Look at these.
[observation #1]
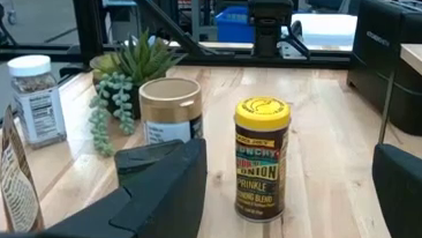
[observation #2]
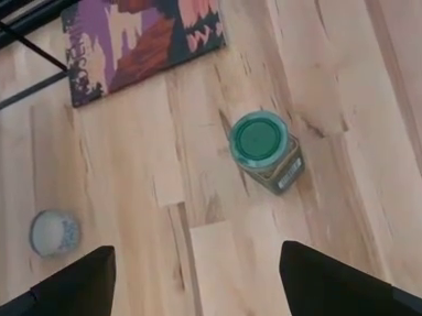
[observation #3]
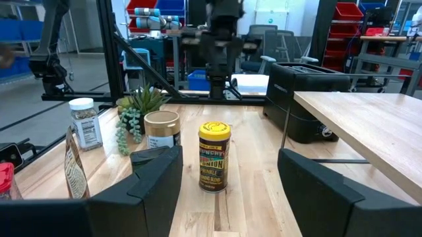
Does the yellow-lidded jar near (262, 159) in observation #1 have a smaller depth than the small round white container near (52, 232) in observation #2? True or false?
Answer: true
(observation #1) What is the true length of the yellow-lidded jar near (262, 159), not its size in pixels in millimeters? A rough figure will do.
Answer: about 116 mm
